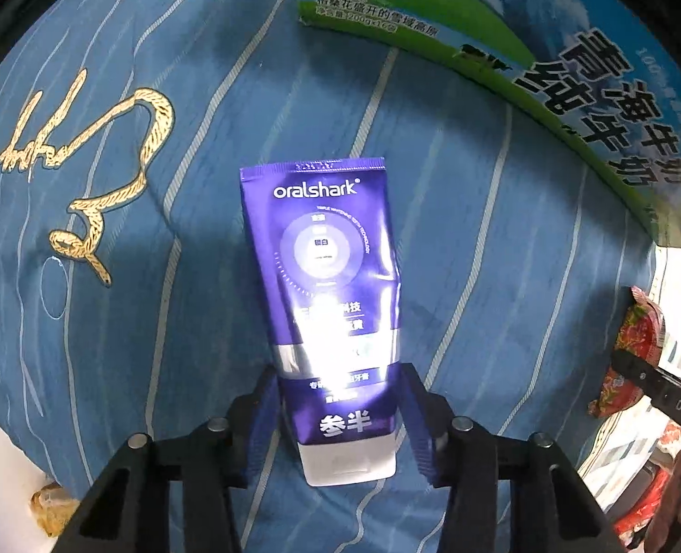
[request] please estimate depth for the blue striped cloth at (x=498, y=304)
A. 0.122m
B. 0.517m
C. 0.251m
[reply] A
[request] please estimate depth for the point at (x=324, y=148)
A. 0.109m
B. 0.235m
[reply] A
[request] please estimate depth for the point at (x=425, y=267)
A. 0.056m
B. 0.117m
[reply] B
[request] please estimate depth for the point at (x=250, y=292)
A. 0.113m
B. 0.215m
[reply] A
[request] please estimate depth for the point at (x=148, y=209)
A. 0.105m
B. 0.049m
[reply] A
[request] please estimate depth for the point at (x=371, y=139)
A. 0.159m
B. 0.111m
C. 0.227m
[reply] B
